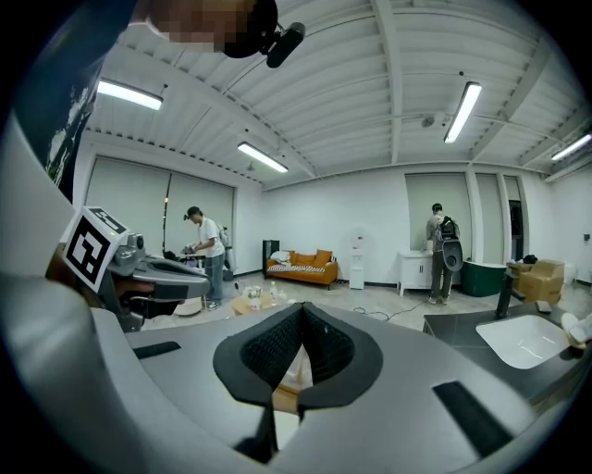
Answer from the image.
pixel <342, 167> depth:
302 centimetres
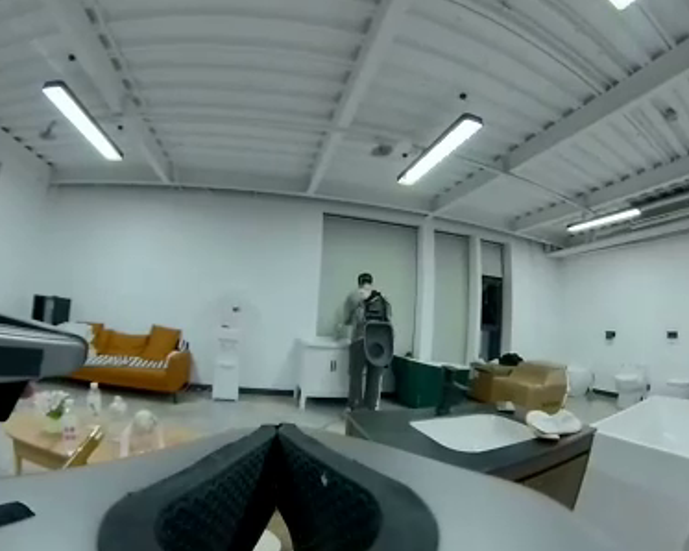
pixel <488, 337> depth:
462 centimetres
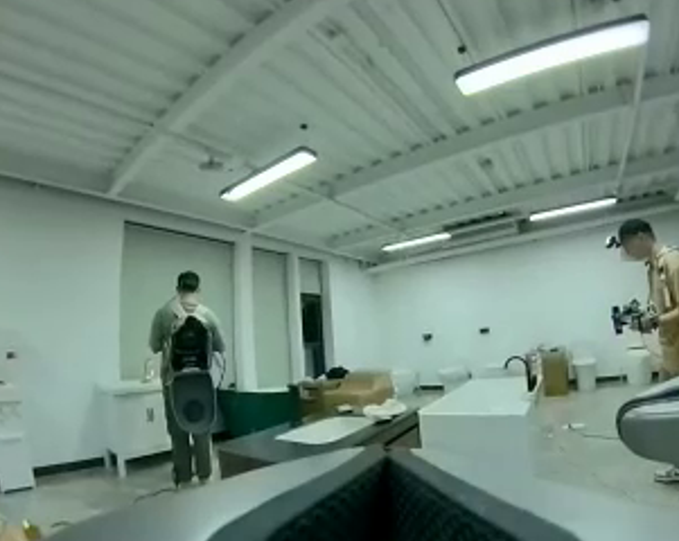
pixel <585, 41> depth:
135 centimetres
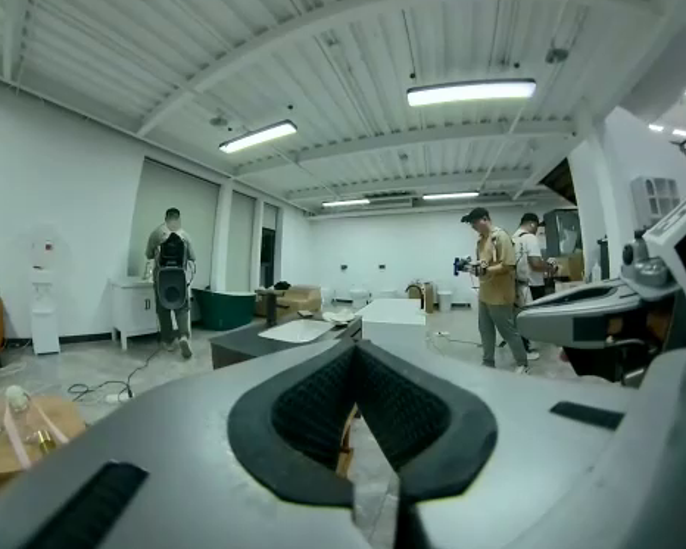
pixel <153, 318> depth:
232 centimetres
